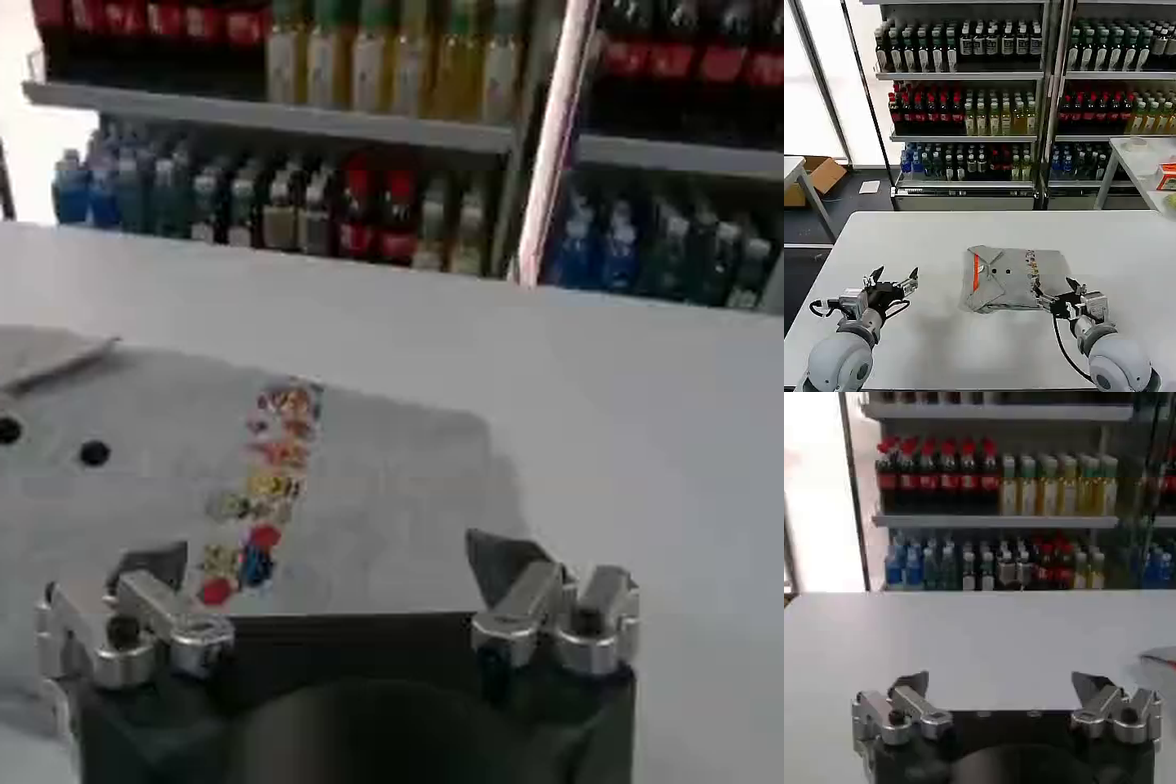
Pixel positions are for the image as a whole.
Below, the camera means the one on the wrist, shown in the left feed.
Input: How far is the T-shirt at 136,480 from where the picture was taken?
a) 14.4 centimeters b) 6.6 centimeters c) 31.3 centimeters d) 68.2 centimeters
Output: c)
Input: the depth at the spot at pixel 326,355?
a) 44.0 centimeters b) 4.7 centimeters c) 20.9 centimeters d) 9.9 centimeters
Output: a)
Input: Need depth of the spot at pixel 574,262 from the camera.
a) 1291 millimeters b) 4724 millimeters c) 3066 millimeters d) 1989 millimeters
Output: a)
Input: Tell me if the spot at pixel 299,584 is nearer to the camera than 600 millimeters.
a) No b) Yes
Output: b)
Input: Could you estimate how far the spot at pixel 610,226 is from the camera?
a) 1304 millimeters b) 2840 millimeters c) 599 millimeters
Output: a)
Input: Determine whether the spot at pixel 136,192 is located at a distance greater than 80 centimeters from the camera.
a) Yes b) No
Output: a)
